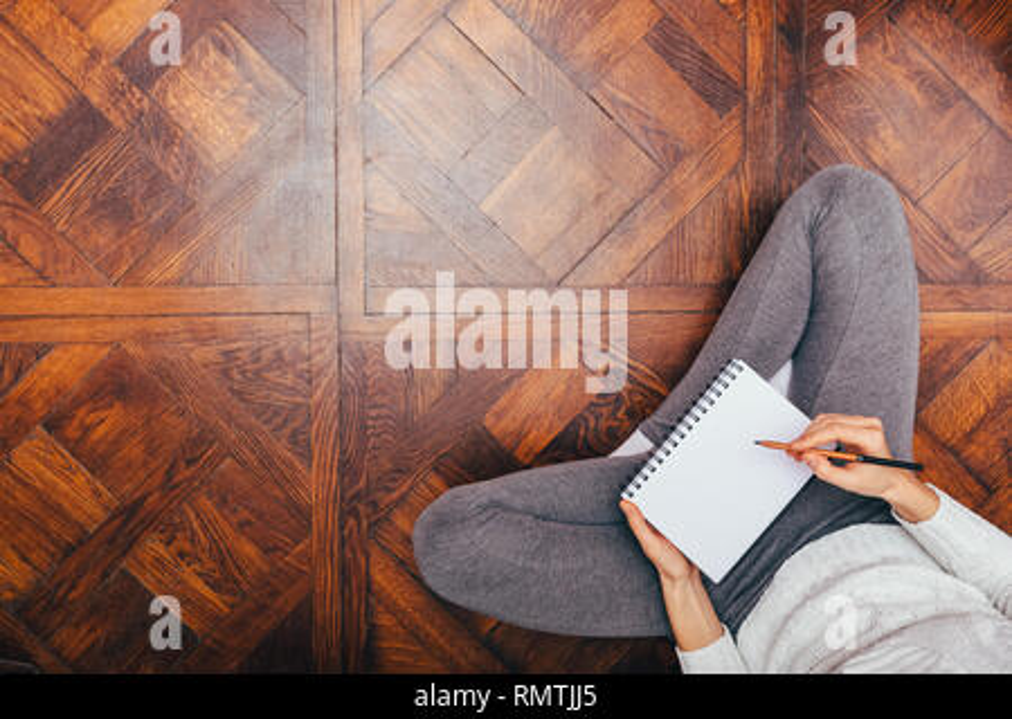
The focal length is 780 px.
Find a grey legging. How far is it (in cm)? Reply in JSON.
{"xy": [765, 324], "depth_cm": 94.5}
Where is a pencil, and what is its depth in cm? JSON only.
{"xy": [851, 457], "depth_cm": 78.5}
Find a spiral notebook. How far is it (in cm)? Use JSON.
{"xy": [723, 470], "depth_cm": 88.4}
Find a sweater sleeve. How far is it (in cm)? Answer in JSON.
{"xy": [714, 659], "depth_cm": 82.9}
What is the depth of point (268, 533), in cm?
106.0
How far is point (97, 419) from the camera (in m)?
1.04
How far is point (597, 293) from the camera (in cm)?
107.8
